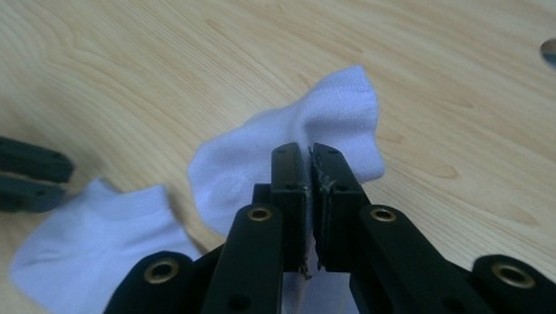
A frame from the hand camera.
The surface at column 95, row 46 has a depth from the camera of 274 mm.
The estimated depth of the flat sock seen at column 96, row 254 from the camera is 175 mm.
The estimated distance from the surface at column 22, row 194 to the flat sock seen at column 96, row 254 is 52 mm.
